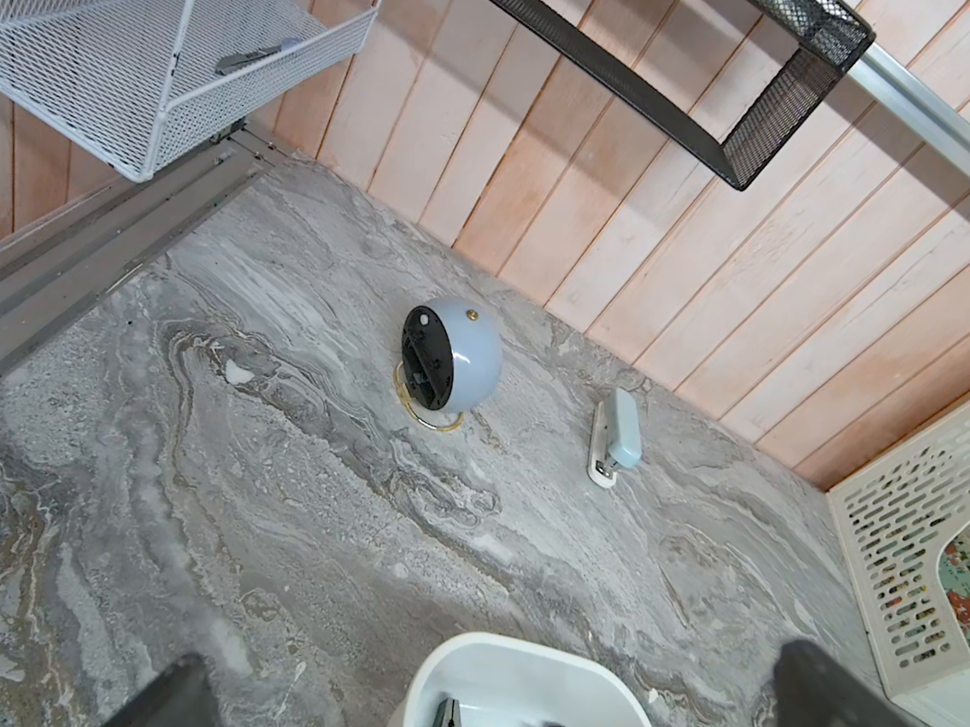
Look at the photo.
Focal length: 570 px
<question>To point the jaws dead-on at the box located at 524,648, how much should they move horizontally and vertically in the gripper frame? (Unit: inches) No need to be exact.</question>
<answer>1 inch to the right, 8 inches down</answer>
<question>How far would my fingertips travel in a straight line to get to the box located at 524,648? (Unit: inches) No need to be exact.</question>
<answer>10 inches</answer>
